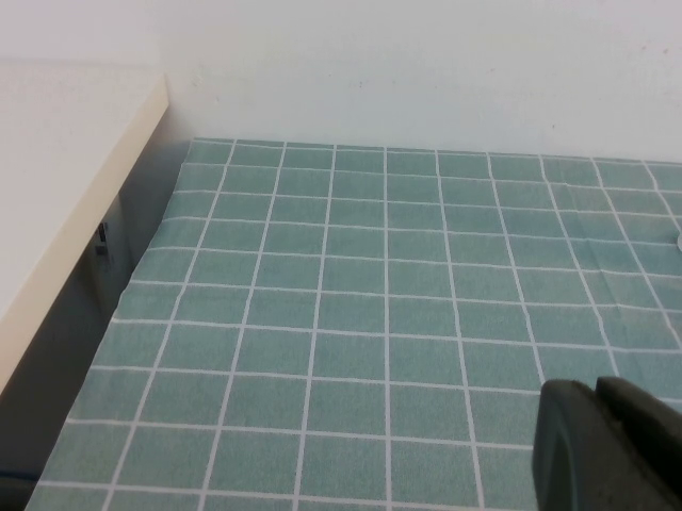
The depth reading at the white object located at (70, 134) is 0.498 m.
